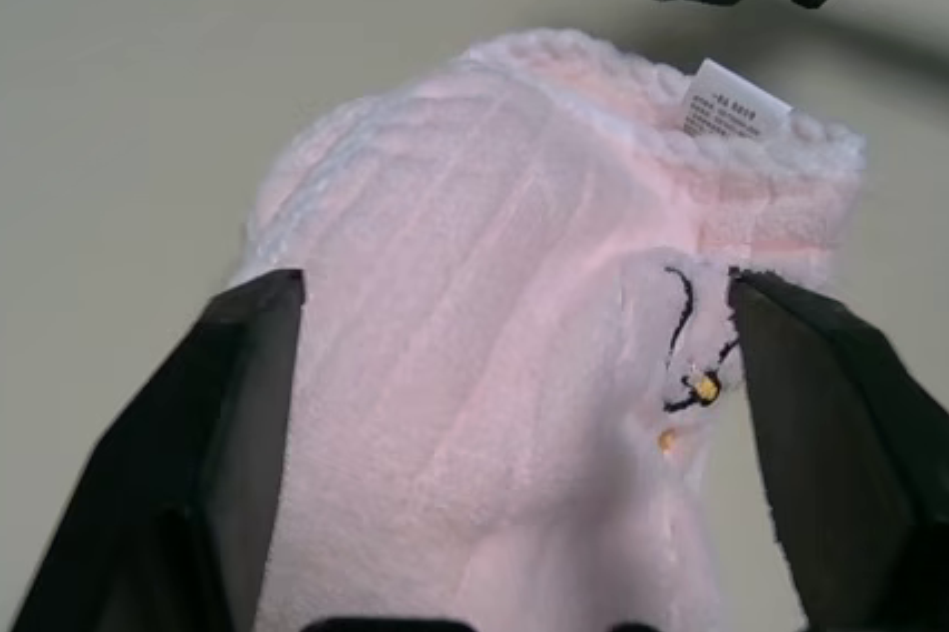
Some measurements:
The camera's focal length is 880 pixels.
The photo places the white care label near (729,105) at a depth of 9 inches.
